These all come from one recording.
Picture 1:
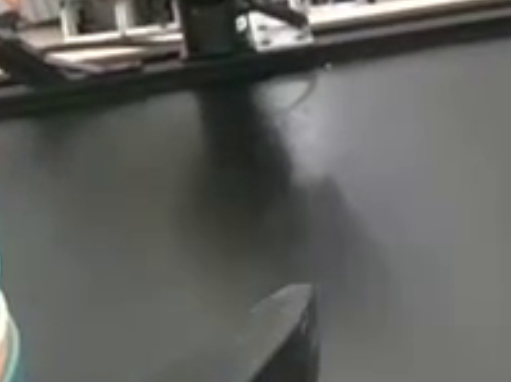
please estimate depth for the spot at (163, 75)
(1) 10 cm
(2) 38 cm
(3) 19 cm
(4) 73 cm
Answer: 4
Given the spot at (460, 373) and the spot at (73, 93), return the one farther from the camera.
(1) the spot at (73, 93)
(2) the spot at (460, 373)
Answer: 1
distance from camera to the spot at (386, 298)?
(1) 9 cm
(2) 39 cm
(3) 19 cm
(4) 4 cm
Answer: 2
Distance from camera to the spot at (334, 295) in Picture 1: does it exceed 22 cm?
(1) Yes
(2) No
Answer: 1
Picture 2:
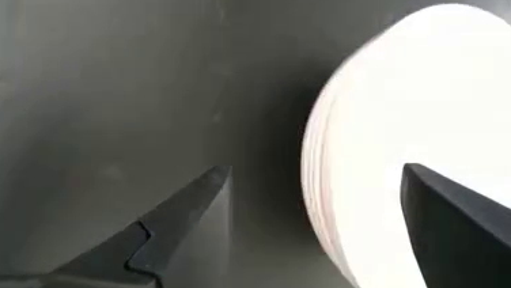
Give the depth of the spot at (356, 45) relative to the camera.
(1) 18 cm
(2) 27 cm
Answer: 2
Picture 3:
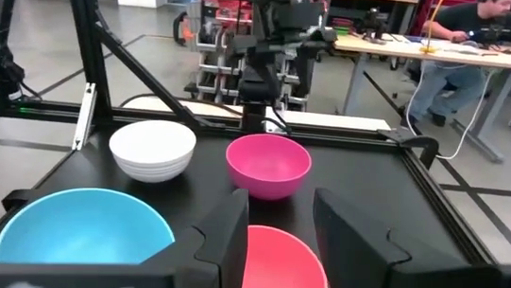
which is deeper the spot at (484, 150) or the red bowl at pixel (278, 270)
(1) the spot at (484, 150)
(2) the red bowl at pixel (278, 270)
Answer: 1
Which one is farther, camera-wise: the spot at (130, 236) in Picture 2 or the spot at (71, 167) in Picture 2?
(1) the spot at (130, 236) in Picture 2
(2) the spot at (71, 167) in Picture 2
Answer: 2
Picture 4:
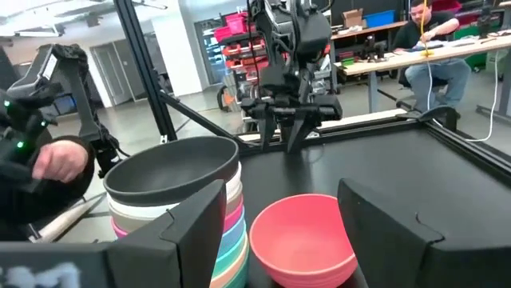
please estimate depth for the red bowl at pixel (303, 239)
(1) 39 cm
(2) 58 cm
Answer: 1
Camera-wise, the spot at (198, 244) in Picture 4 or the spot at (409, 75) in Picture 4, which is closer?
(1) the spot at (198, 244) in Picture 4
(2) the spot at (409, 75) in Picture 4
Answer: 1
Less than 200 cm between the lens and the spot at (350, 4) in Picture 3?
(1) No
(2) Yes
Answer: 1
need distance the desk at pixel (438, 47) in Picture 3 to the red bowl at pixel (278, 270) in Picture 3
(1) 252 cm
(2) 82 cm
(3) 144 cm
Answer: 1
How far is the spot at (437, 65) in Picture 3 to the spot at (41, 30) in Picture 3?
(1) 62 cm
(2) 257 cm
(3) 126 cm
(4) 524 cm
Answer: 4
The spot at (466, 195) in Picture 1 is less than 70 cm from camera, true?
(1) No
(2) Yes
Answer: 2
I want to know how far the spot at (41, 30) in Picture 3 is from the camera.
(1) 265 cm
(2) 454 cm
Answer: 2
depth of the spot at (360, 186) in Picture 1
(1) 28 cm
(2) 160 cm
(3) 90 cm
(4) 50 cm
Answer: 4
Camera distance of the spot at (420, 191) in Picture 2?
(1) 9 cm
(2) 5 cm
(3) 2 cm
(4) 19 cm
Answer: 1
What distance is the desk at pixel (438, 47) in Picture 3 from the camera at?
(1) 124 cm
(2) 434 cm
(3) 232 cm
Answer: 3
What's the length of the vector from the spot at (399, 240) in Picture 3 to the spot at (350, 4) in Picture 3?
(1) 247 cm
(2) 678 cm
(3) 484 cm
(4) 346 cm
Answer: 3
